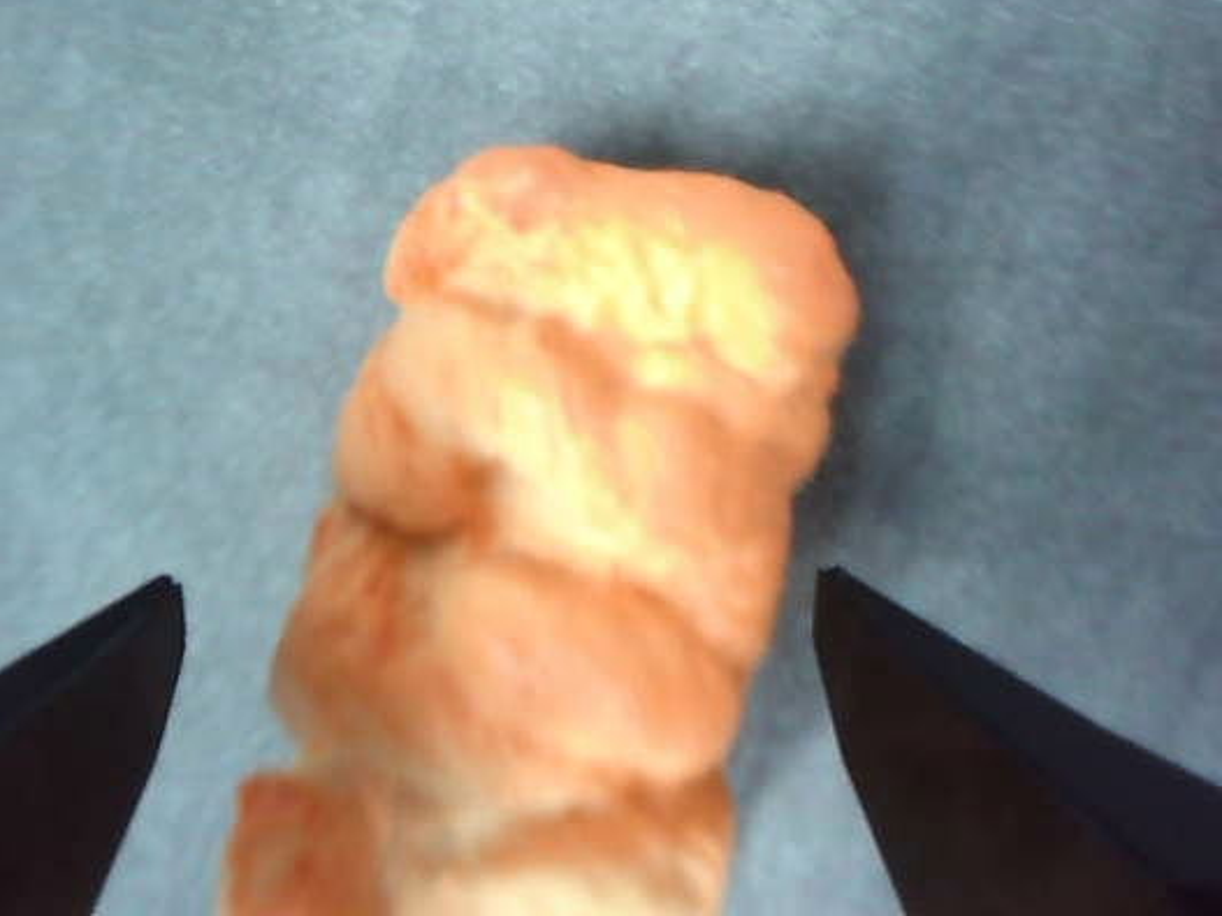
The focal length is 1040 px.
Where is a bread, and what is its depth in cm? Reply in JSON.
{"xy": [571, 499], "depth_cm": 11.1}
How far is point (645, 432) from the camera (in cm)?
11.2
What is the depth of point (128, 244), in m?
0.17
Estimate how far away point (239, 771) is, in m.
0.16
